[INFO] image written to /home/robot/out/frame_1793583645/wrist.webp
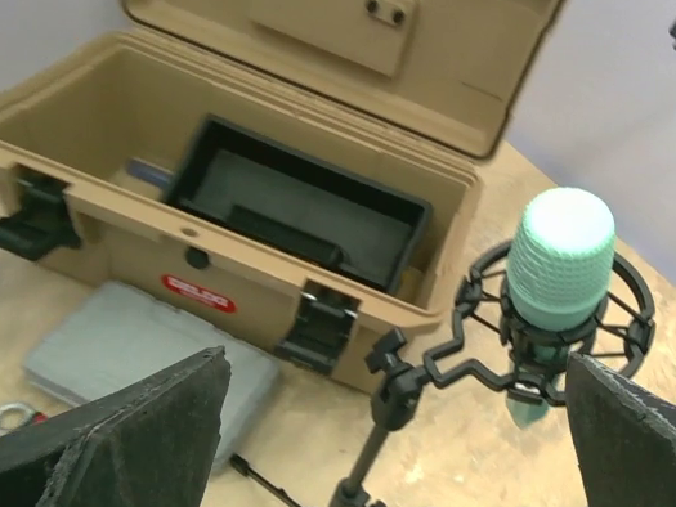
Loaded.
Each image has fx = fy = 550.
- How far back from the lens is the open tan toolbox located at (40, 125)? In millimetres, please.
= 598
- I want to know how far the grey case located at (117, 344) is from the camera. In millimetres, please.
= 540
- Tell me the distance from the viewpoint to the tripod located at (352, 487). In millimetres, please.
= 357
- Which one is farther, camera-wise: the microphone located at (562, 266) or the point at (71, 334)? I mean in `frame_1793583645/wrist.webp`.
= point at (71, 334)
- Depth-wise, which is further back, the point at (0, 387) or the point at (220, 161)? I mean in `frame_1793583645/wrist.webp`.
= point at (220, 161)
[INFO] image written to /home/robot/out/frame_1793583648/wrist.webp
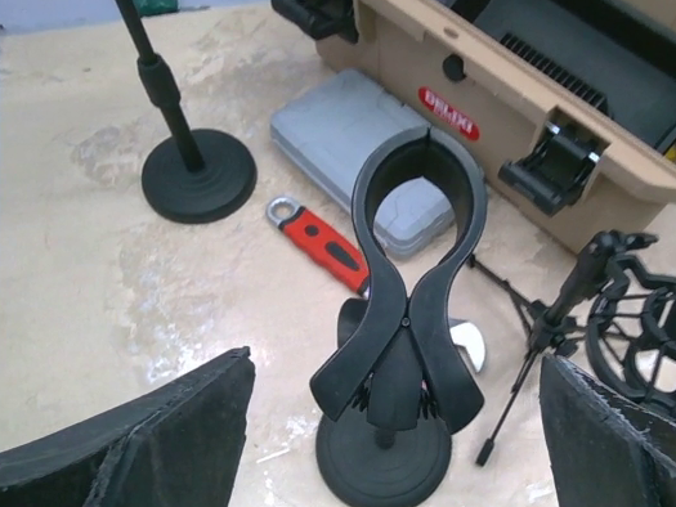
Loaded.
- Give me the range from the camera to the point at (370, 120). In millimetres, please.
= 555
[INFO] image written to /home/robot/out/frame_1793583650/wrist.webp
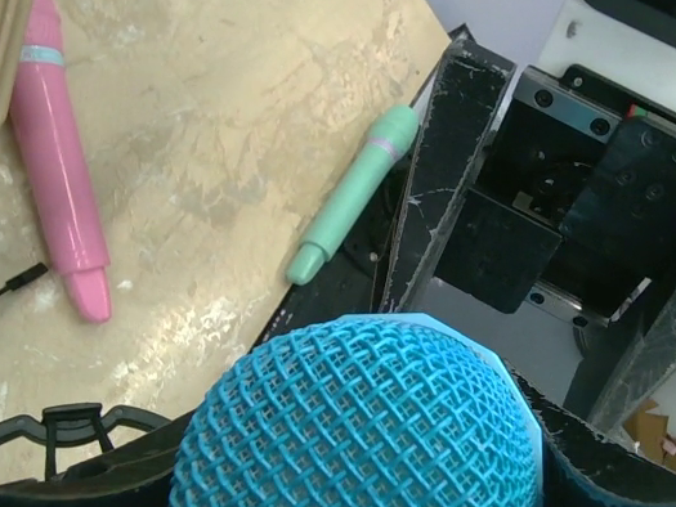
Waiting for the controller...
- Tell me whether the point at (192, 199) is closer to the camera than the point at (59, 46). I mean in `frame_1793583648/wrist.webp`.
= Yes
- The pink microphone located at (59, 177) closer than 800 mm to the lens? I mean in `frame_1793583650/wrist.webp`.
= Yes
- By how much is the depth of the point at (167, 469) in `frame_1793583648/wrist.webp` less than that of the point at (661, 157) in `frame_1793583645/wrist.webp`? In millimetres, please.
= 686
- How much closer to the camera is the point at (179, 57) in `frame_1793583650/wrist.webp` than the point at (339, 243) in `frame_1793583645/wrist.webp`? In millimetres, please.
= 179
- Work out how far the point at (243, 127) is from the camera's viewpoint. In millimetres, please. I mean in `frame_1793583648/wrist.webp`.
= 619
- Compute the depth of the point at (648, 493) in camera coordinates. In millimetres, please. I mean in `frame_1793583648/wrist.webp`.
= 70
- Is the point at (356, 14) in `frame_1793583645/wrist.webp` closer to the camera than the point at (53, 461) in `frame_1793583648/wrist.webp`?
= No
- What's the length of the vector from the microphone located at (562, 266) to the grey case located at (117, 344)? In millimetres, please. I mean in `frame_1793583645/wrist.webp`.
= 446
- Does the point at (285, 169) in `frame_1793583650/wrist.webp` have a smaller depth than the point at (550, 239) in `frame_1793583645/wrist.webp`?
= No
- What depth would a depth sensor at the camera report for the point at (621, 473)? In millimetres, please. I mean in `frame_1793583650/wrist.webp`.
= 66
